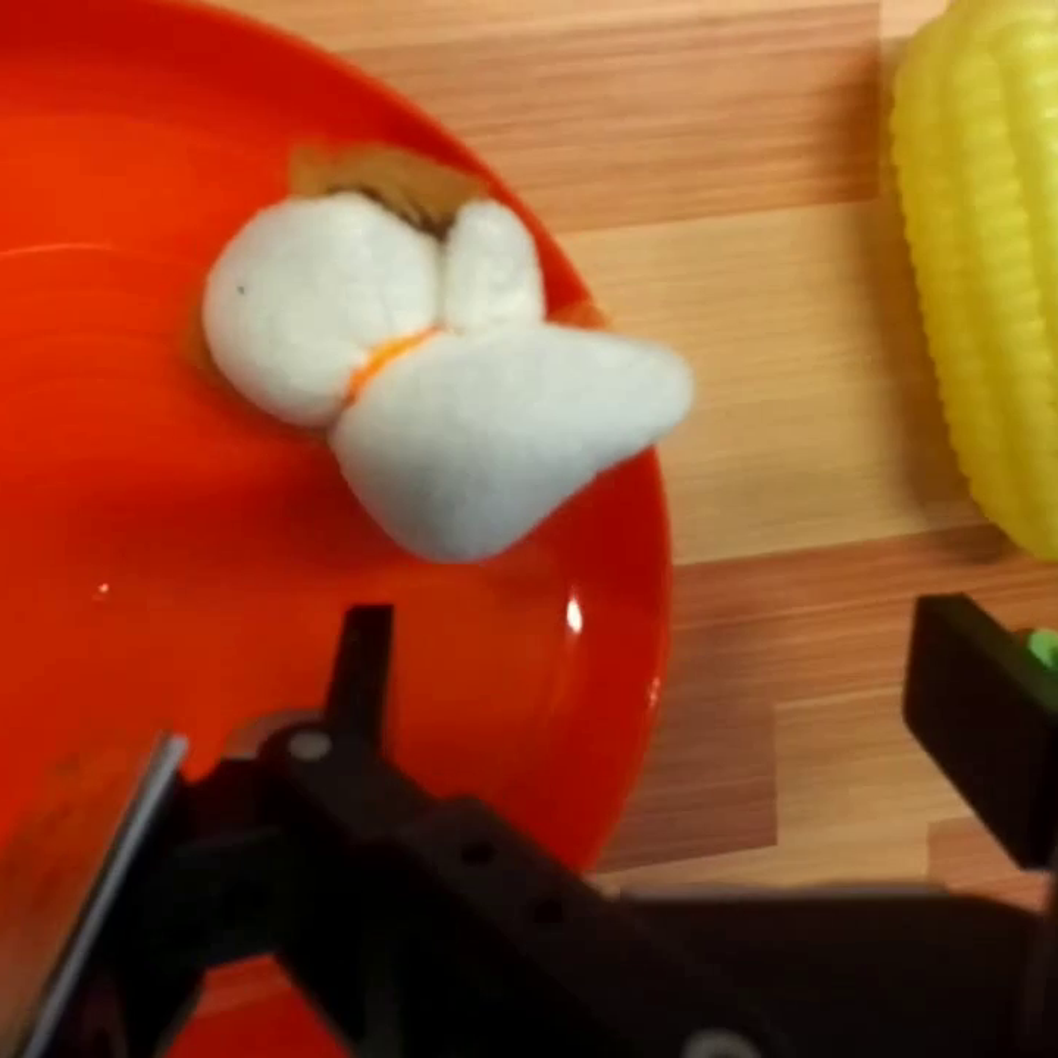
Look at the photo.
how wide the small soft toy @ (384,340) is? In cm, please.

4.0

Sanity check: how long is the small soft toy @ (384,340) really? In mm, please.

58

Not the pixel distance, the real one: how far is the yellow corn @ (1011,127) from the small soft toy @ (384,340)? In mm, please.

92

